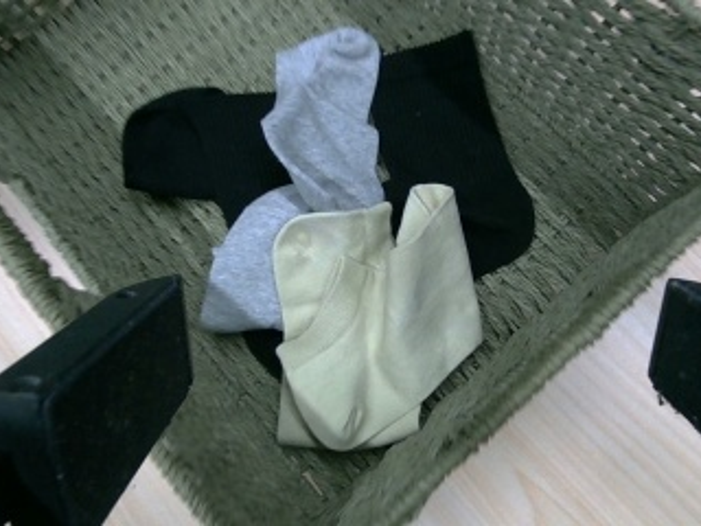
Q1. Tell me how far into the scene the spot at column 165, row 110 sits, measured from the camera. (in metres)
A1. The spot at column 165, row 110 is at a depth of 0.305 m.

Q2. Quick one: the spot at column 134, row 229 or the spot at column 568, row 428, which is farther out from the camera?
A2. Given the spot at column 568, row 428 and the spot at column 134, row 229, the farther one from the lens is the spot at column 134, row 229.

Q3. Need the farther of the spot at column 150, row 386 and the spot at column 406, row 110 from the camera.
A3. Of the two, the spot at column 150, row 386 and the spot at column 406, row 110, the farther is the spot at column 406, row 110.

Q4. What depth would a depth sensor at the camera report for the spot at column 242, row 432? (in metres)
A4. The distance from the camera to the spot at column 242, row 432 is 0.246 m.

